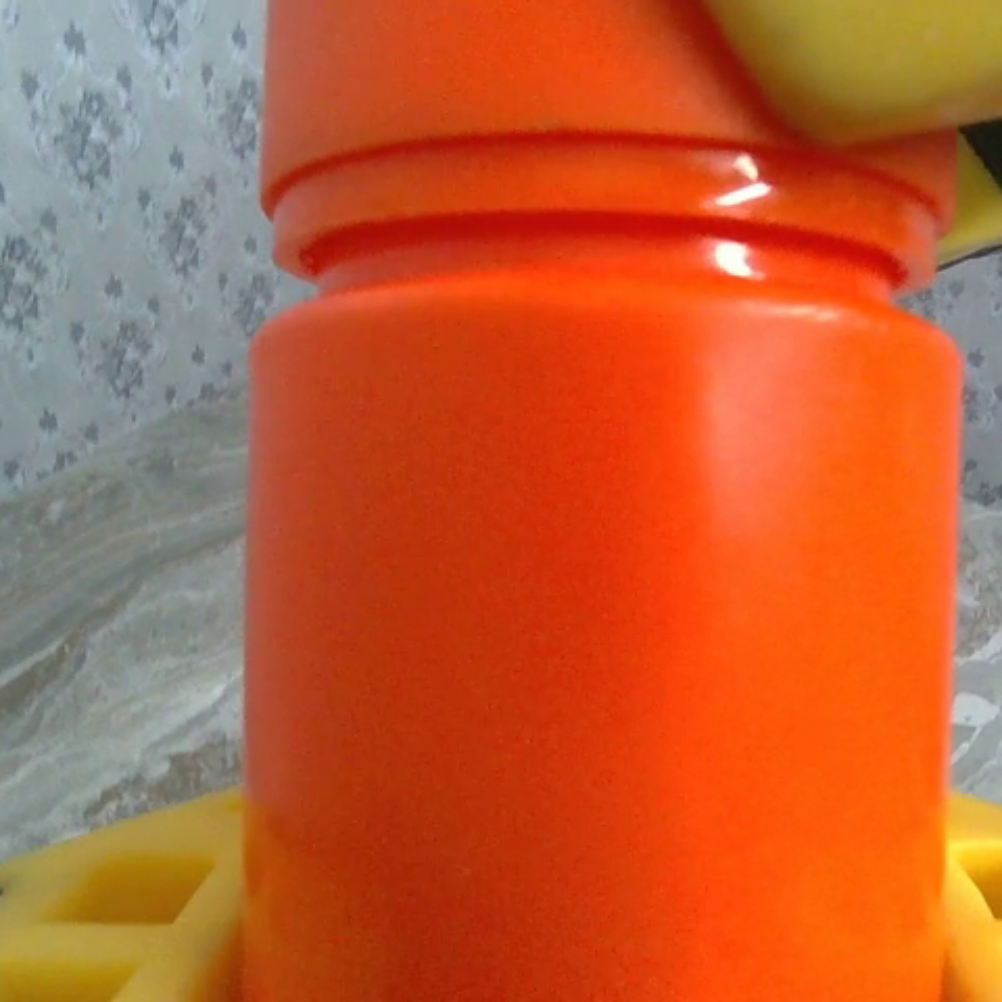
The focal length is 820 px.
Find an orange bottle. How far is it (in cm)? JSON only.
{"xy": [602, 543], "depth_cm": 4.6}
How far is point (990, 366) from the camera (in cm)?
61.5
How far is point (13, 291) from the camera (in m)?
0.43
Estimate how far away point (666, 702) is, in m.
0.05
